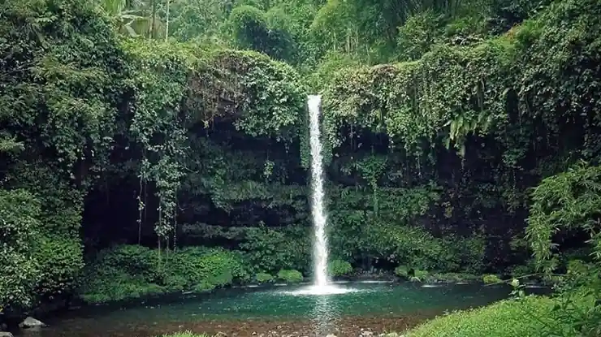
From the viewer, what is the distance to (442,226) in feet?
64.8

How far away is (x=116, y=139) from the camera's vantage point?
16.6 metres

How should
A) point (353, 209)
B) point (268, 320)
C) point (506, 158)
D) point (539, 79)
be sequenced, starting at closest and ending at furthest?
point (268, 320), point (539, 79), point (506, 158), point (353, 209)

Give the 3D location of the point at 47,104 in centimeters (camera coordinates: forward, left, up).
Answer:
(1323, 584, 148)

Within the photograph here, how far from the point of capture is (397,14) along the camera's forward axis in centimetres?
2280

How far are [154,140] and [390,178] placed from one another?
8.12 metres

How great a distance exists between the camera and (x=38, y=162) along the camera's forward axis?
13.3 m

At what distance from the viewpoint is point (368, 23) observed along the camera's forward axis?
23.3 m

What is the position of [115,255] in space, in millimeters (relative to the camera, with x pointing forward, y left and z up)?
(17984, 5799, -2727)

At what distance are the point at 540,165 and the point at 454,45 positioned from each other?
5.00 m

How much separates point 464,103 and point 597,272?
13.0m

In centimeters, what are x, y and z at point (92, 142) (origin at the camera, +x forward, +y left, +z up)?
(1450, 525, 66)

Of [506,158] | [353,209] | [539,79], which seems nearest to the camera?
[539,79]

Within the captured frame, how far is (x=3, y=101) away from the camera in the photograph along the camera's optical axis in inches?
492

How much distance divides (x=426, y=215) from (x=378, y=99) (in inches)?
173

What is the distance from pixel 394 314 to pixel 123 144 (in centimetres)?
936

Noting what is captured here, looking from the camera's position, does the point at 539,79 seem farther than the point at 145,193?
No

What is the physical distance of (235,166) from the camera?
20109 millimetres

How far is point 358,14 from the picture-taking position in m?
23.2

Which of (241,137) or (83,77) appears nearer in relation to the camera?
(83,77)

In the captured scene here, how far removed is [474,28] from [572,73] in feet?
22.4

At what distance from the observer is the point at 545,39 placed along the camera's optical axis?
14180mm

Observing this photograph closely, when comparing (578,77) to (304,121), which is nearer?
(578,77)
